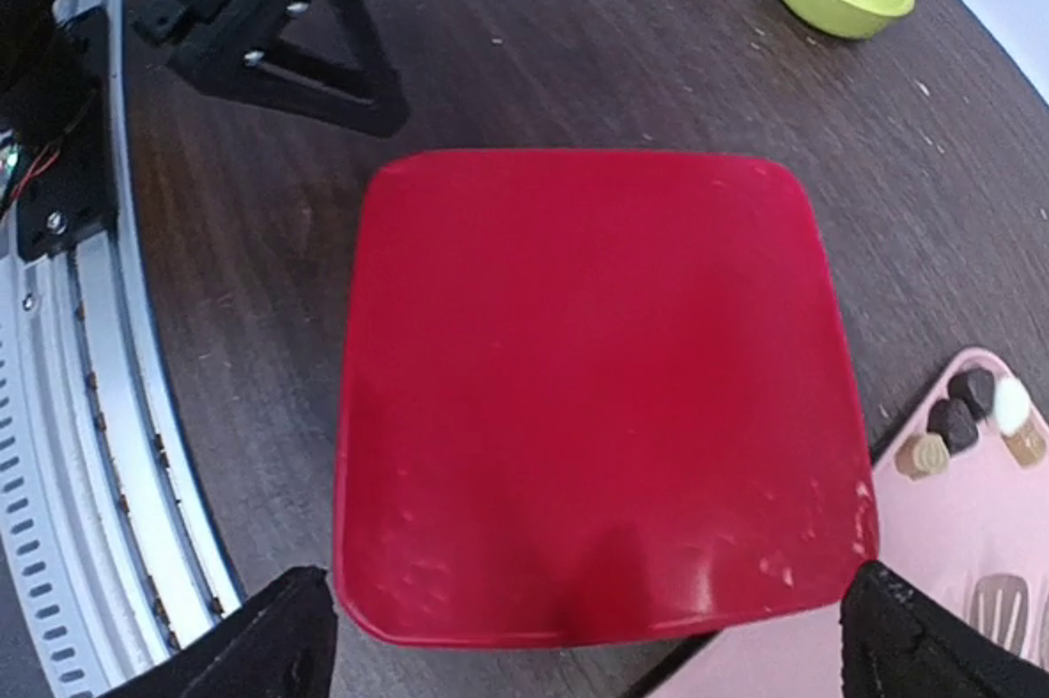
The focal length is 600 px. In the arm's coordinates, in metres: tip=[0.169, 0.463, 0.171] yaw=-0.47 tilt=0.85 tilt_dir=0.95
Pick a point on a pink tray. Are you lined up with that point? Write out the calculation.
Pink tray: at (989, 516)
Where the gripper would land, going straight down: (539, 579)
Error right in the picture ≈ 0.260 m
Error up in the picture ≈ 0.000 m
Picture right, in the arm's axes = (cos(yaw), sin(yaw)) = (cos(-0.47), sin(-0.47)) = (0.892, -0.453)
Picture up, in the arm's axes = (-sin(yaw), cos(yaw)) = (0.453, 0.892)
Move = error right × picture right + error up × picture up = 0.260 × (0.892, -0.453) + 0.000 × (0.453, 0.892) = (0.232, -0.118) m
Goal = tip + move = (0.169, 0.463) + (0.232, -0.118) = (0.401, 0.345) m
Distance to move = √(0.232² + (-0.118)²) = 0.260 m
Lined up (within 0.02 m)? 0.260 ≥ 0.02, so no
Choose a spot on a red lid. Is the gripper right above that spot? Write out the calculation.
Red lid: at (605, 440)
Where the gripper would land, going straight down: (539, 579)
Error right in the picture ≈ 0.020 m
Error up in the picture ≈ 0.044 m
Picture right, in the arm's axes = (cos(yaw), sin(yaw)) = (cos(-0.47), sin(-0.47)) = (0.892, -0.453)
Picture up, in the arm's axes = (-sin(yaw), cos(yaw)) = (0.453, 0.892)
Move = error right × picture right + error up × picture up = 0.020 × (0.892, -0.453) + 0.044 × (0.453, 0.892) = (0.038, 0.030) m
Goal = tip + move = (0.169, 0.463) + (0.038, 0.030) = (0.207, 0.493) m
Distance to move = √(0.038² + 0.030²) = 0.048 m
Lined up (within 0.02 m)? 0.048 ≥ 0.02, so no
